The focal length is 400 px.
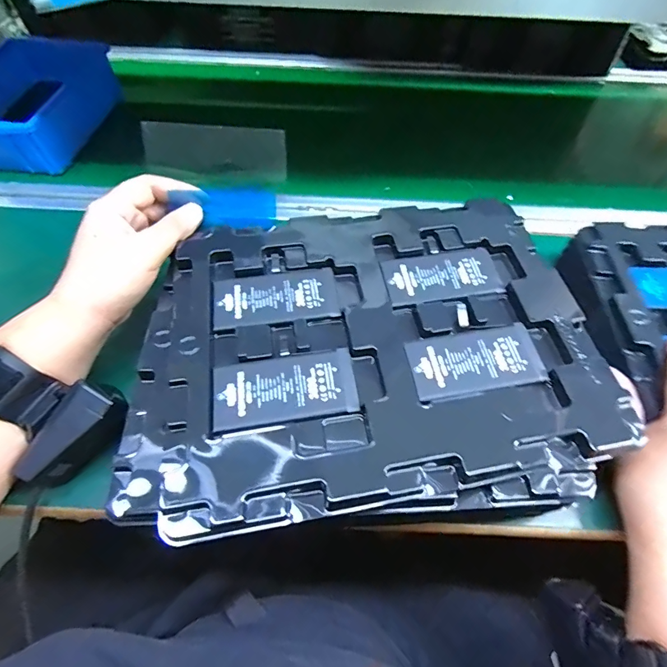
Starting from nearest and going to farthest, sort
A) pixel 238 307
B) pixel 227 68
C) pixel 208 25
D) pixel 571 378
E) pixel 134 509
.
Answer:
pixel 134 509, pixel 571 378, pixel 238 307, pixel 227 68, pixel 208 25

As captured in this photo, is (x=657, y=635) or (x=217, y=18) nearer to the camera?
(x=657, y=635)

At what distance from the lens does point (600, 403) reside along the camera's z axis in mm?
231

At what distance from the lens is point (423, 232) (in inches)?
12.59

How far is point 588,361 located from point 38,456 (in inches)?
14.08

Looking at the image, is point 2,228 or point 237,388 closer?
point 237,388

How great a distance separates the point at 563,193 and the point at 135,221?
471mm

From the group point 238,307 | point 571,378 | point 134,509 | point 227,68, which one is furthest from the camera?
point 227,68

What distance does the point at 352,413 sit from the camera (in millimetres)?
243

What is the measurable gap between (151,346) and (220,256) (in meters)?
0.083

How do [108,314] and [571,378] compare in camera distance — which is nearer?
[571,378]

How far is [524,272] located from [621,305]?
0.306 ft

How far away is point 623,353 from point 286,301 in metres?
0.264

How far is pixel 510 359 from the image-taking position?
25.7 cm

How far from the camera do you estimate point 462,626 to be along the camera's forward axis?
0.409 meters

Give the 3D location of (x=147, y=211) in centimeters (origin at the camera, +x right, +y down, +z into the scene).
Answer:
(-14.2, -9.4, 32.1)

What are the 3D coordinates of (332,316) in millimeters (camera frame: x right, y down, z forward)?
(0, -12, 282)

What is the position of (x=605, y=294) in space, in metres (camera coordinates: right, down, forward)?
(0.232, -0.033, 0.326)

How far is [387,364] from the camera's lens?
0.257 metres

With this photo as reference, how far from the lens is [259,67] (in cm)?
63.9

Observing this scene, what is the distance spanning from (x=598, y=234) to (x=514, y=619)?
0.393m

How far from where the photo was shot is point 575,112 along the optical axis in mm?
623

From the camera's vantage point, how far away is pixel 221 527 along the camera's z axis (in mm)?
206
